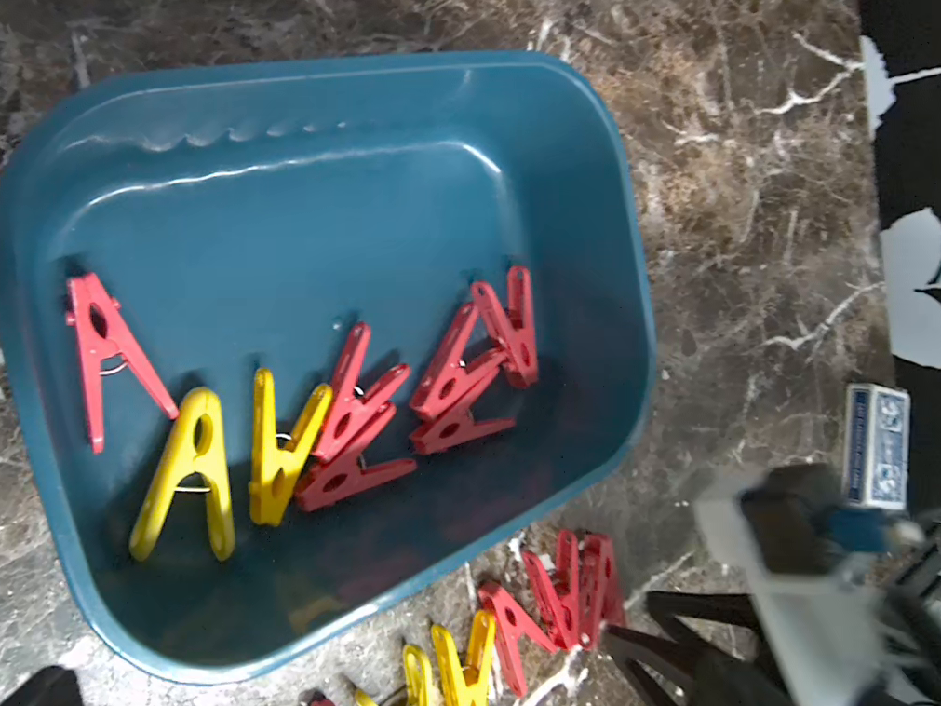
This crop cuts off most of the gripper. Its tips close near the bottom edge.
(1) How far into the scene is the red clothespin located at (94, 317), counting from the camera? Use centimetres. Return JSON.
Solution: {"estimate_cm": 21.5}
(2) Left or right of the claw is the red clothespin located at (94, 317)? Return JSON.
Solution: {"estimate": "left"}
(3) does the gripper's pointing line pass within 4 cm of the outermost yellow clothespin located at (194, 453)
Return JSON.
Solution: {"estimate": false}
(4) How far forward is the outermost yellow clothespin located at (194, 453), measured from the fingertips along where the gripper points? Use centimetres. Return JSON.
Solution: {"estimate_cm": 12.0}
